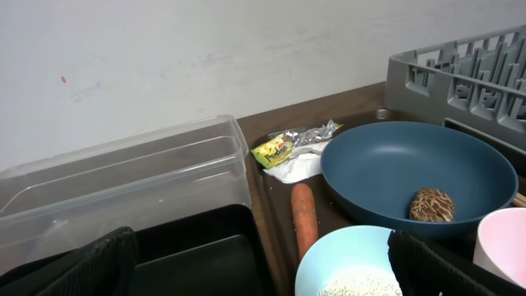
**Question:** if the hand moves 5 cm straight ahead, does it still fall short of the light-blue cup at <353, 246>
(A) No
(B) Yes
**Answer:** B

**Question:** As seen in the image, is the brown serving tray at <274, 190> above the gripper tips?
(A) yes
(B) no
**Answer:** A

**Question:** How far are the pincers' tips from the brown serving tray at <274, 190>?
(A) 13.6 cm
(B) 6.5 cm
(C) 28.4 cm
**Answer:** C

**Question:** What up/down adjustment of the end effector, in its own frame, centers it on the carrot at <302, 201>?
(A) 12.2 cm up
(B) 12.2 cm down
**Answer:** B

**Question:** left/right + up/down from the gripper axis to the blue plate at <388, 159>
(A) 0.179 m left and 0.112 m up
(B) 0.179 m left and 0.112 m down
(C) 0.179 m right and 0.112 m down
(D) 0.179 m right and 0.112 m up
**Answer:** C

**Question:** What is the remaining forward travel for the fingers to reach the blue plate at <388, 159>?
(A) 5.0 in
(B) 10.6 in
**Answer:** B

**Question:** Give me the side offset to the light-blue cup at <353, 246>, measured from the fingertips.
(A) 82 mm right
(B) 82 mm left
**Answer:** A

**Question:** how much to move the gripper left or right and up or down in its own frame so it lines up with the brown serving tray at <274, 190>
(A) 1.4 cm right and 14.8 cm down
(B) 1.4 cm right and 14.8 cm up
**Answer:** A

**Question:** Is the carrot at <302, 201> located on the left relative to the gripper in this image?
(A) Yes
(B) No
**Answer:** B

